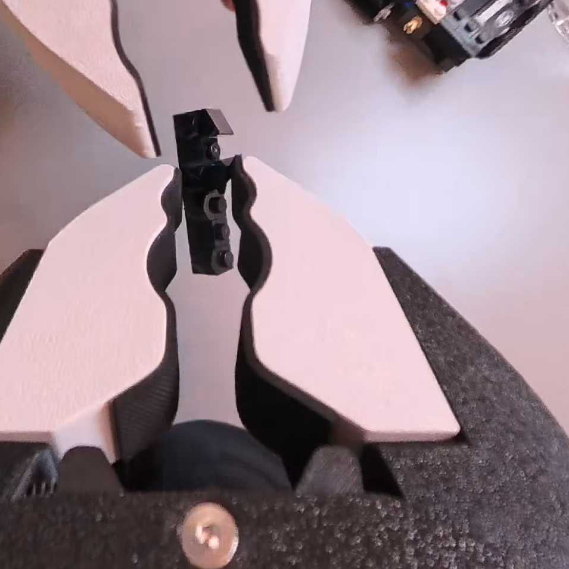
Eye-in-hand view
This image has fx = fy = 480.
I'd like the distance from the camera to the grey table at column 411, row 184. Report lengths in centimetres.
The z-distance from the camera to the grey table at column 411, row 184 is 24.5 centimeters.
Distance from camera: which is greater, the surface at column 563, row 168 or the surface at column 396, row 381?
Of the surface at column 563, row 168 and the surface at column 396, row 381, the more distant from the viewpoint is the surface at column 563, row 168.
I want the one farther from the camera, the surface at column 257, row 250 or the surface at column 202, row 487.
Between the surface at column 202, row 487 and the surface at column 257, row 250, the one that lies farther from the camera is the surface at column 202, row 487.
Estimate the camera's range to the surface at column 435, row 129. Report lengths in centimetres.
The range from the camera to the surface at column 435, row 129 is 25.4 centimeters.
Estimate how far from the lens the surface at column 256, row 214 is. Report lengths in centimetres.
The z-distance from the camera to the surface at column 256, row 214 is 10.4 centimeters.
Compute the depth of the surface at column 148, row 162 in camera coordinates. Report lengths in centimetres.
In this image, the depth of the surface at column 148, row 162 is roughly 19.6 centimeters.
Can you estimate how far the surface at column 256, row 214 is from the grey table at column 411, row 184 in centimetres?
A string stretched from the grey table at column 411, row 184 to the surface at column 256, row 214 would measure 16.0 centimeters.
